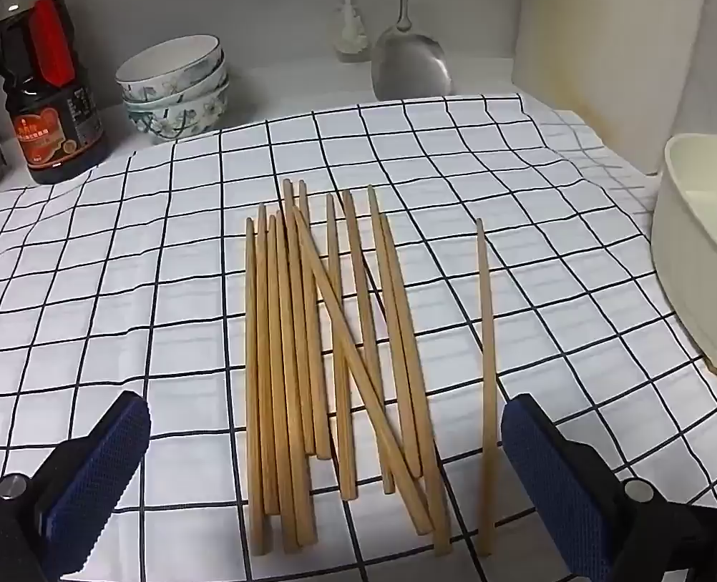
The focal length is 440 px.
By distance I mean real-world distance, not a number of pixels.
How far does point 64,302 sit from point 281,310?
164 mm

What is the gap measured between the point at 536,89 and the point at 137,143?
52.2 cm

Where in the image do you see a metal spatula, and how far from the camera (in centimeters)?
(409, 37), 43.1 centimeters

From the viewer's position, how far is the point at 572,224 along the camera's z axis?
32.5 centimetres

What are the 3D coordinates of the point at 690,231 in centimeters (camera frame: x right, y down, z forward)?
(21.1, -3.5, 21.7)

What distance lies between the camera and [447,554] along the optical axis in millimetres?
161

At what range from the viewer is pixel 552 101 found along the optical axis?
50.3cm

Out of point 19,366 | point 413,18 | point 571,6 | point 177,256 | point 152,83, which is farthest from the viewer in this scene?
point 413,18

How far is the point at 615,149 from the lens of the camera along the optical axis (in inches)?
16.77

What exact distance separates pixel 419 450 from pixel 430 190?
226mm

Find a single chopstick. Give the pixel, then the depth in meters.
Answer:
[489, 388], 0.224 meters

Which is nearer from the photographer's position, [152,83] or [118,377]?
[118,377]

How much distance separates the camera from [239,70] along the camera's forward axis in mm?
473

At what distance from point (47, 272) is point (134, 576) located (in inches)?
9.81

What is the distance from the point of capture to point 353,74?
0.508m

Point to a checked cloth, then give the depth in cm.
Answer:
(39, 295), 26.6 cm

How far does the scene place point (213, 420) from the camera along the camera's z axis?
20.8 cm

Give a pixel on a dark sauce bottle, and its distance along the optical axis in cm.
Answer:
(43, 80), 31.5 cm

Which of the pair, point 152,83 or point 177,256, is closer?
point 177,256

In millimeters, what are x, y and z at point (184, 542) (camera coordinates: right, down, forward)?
(-74, 113, 161)

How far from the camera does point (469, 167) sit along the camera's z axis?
1.249 feet
